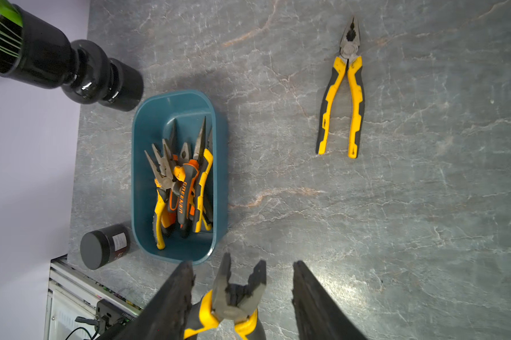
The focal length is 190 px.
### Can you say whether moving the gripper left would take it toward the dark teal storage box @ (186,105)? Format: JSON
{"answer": true}

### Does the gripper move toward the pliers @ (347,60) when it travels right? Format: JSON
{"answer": true}

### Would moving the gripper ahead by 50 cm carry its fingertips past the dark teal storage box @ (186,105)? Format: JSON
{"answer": true}

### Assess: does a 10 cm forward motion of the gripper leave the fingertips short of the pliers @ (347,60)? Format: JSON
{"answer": true}

